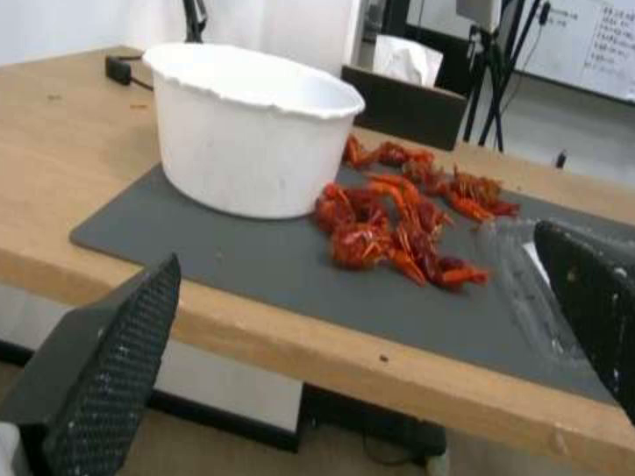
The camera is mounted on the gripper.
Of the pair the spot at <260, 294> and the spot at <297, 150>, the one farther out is the spot at <297, 150>.
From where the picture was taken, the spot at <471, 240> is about 47.9 centimetres away.
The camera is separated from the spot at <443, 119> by 77.2 centimetres.
